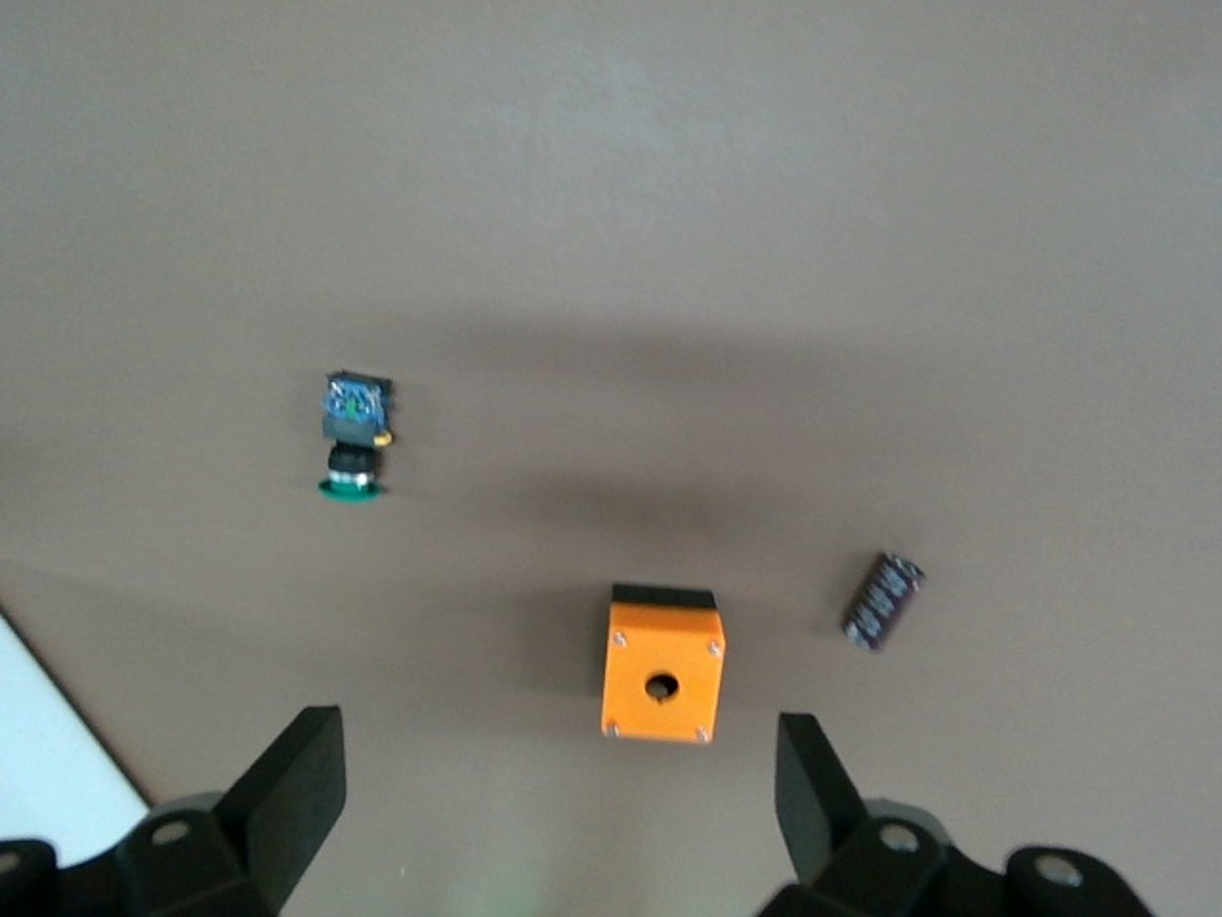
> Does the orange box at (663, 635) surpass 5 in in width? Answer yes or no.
no
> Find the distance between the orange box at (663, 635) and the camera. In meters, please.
0.458 m, roughly.
